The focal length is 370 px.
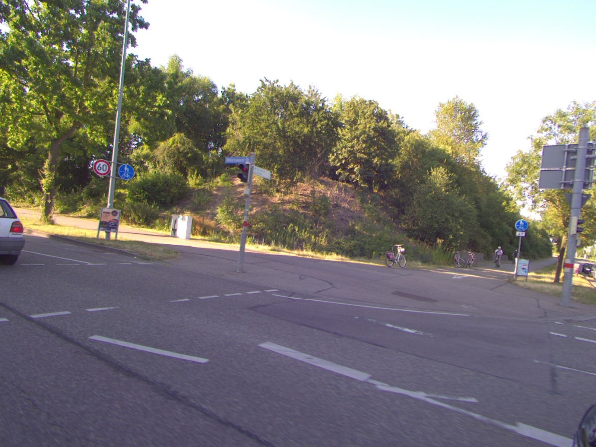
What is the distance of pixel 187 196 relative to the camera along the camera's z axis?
2729cm

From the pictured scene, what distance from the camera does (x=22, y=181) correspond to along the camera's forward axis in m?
31.6

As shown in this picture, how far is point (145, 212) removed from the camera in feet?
76.6

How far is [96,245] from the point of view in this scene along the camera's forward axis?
12.7 m

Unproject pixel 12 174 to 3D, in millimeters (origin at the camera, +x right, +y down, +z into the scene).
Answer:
(-28181, -4639, 37659)

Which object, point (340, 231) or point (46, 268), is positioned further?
point (340, 231)

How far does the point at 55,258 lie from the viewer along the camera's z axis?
9620 millimetres

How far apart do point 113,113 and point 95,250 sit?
23.9 ft

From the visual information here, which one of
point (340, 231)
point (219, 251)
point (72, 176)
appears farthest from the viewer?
point (72, 176)

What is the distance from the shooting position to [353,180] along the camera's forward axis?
36.5 meters

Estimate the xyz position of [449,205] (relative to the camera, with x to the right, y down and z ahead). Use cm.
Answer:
(1220, -141, 2916)

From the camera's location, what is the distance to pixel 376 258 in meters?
20.4

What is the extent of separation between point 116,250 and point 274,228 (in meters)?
10.3

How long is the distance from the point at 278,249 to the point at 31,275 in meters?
12.1

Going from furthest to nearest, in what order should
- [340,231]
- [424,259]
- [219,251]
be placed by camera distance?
1. [424,259]
2. [340,231]
3. [219,251]

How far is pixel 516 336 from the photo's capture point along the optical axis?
7309 mm

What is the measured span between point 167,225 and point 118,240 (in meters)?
6.95

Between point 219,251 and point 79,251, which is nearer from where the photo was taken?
point 79,251

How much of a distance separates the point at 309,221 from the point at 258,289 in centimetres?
1348

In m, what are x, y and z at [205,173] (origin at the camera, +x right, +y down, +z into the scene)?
(-7.49, -3.95, 30.34)

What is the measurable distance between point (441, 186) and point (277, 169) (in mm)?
13688

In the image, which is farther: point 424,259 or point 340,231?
point 424,259

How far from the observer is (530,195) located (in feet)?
71.4
